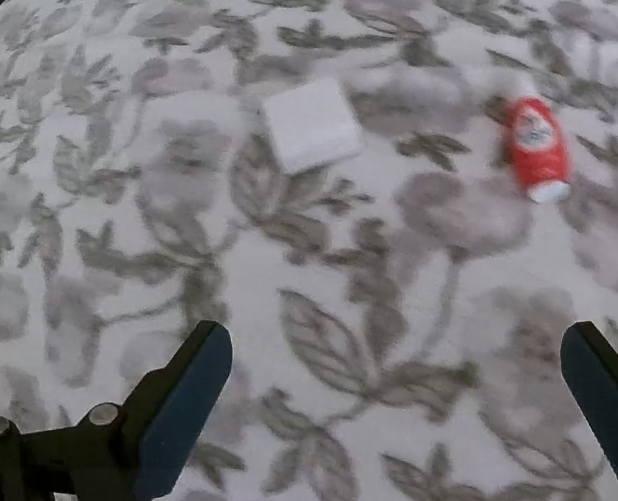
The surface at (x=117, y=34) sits thirty centimetres from the camera.
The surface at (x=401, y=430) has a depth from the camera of seventeen centimetres.
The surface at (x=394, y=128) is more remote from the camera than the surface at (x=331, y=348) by three centimetres.
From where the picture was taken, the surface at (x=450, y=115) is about twenty-two centimetres away.
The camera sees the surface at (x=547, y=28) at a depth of twenty-three centimetres.
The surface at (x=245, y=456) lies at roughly eighteen centimetres from the camera.
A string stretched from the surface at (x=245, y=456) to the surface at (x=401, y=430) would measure seven centimetres.
